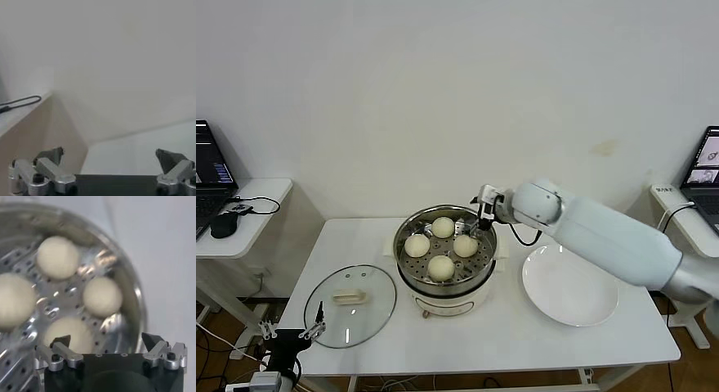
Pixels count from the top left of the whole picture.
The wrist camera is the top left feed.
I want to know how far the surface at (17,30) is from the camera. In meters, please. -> Estimated at 0.701 m.
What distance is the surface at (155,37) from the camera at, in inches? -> The depth is 25.3 in.
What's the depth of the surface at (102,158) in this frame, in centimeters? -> It's roughly 64.5 cm from the lens.
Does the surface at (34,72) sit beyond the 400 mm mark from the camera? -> yes
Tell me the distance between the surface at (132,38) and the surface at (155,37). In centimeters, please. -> Straight line: 6.3 cm.
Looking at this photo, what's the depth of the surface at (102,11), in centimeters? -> Around 64.7 cm.
